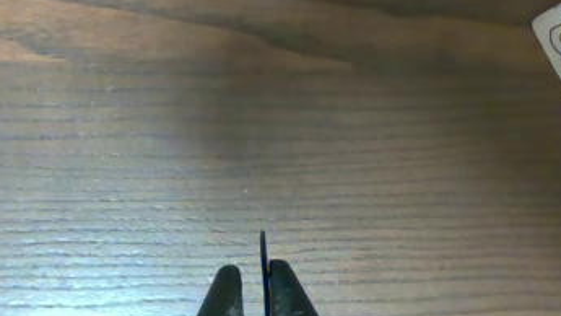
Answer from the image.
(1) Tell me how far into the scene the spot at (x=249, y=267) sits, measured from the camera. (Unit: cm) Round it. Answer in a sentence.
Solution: From where the picture was taken, the spot at (x=249, y=267) is about 19 centimetres away.
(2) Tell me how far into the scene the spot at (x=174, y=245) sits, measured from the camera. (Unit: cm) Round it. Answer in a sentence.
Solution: From where the picture was taken, the spot at (x=174, y=245) is about 18 centimetres away.
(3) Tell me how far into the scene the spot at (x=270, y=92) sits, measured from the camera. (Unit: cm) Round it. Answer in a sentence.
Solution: From where the picture was taken, the spot at (x=270, y=92) is about 19 centimetres away.
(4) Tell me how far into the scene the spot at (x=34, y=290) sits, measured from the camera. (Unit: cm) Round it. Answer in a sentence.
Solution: From where the picture was taken, the spot at (x=34, y=290) is about 18 centimetres away.
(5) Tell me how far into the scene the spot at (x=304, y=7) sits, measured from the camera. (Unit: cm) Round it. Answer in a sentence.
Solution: From where the picture was taken, the spot at (x=304, y=7) is about 19 centimetres away.
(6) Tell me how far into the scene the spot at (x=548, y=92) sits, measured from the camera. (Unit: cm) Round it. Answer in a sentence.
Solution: From where the picture was taken, the spot at (x=548, y=92) is about 20 centimetres away.
